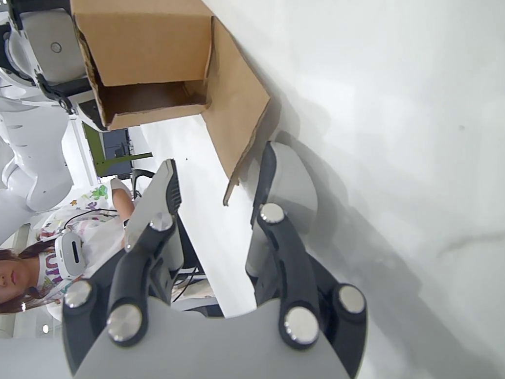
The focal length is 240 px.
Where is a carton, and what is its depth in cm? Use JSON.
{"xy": [159, 58], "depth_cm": 14.7}
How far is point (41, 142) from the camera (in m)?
0.38
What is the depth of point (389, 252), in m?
0.07
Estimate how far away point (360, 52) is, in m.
0.07
